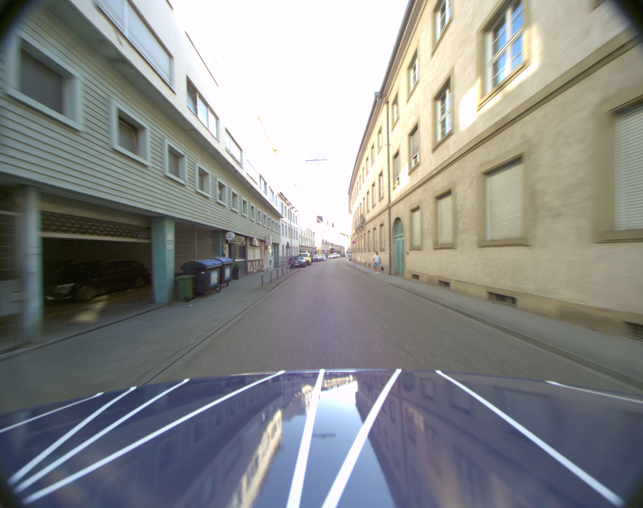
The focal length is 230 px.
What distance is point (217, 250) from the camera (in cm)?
1228

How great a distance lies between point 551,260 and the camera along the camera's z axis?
4.82 m

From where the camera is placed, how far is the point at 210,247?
12.5 metres

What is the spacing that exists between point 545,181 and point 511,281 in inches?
95.6

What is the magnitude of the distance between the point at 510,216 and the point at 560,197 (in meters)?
1.39

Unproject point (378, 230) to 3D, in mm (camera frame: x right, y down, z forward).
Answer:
(4841, -2203, 19452)

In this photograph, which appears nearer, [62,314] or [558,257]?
[558,257]

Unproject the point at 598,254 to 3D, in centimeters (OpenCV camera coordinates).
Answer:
(488, -4, 399)

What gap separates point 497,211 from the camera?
6.42 meters

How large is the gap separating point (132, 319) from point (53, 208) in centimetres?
327

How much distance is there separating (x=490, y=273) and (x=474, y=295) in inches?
36.5

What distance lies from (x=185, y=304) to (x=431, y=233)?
33.6 ft

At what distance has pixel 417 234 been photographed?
11928mm

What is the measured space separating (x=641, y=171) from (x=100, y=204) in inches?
406

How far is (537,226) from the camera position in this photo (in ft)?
16.7

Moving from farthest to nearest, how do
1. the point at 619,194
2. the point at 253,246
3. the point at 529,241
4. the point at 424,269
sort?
the point at 253,246
the point at 424,269
the point at 529,241
the point at 619,194

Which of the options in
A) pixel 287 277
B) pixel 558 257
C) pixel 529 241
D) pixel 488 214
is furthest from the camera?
pixel 287 277

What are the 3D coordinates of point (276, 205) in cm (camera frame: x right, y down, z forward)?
(-586, -657, 2885)

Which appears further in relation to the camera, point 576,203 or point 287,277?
point 287,277

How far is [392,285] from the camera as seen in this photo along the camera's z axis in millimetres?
11355

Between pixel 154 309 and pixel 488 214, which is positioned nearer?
pixel 488 214

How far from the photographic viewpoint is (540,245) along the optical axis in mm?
5022

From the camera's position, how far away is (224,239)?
1263cm
